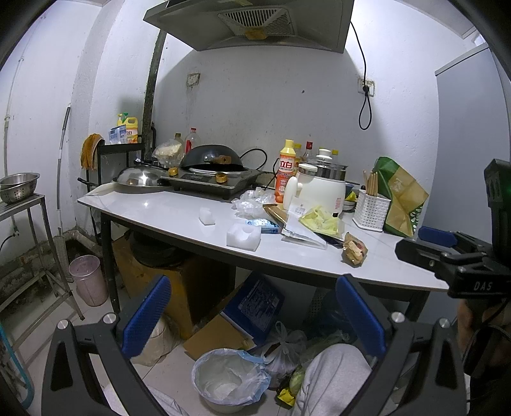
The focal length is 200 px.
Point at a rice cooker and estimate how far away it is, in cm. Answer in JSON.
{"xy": [318, 182], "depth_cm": 56.1}
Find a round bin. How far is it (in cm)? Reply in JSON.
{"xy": [96, 291], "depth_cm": 84.4}
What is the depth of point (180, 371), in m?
0.655
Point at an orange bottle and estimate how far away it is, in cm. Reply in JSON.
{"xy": [286, 166], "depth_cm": 61.3}
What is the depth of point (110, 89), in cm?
79.6
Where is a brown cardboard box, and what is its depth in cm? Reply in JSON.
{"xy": [201, 282], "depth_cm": 78.7}
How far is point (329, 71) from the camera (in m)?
0.751
